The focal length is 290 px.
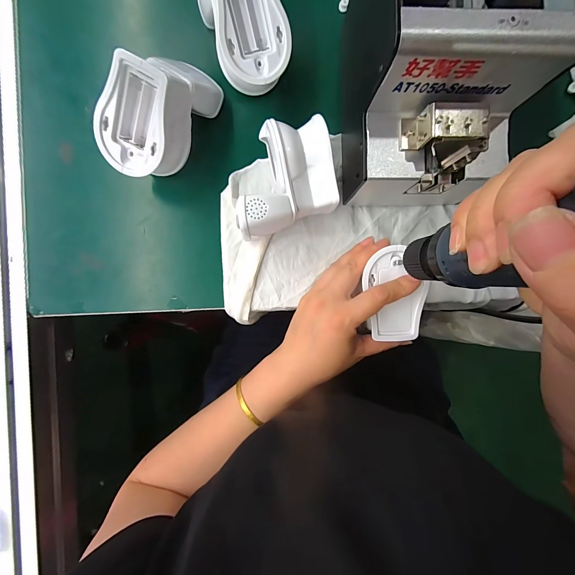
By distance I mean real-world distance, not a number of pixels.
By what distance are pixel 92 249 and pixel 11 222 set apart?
10.8cm

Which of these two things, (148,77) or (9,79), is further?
(9,79)

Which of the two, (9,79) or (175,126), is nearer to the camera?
(175,126)

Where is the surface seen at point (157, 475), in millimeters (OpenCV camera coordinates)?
(-132, 191, 294)

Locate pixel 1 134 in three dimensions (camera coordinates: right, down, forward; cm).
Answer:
(-29.9, -16.0, 30.1)

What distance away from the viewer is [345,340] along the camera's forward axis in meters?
0.256

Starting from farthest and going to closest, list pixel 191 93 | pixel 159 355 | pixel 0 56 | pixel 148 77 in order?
pixel 159 355
pixel 0 56
pixel 191 93
pixel 148 77

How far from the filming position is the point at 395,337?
0.275 m

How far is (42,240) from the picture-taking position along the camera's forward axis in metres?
0.327

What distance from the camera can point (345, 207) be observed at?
12.40 inches

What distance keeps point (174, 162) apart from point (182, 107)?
0.049 meters

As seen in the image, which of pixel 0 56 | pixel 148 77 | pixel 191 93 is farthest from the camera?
pixel 0 56

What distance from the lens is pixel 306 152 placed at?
0.265 meters

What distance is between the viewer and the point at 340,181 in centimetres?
31.1

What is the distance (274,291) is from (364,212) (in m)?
0.132

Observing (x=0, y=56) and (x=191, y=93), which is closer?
(x=191, y=93)

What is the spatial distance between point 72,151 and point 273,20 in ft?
0.995

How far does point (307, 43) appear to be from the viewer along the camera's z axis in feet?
1.042

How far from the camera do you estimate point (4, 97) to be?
0.301 metres

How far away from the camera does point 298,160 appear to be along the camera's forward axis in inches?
10.35

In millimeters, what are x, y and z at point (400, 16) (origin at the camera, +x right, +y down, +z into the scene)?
(68, -161, 172)

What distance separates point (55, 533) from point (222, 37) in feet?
1.767

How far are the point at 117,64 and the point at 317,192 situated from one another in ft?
0.617
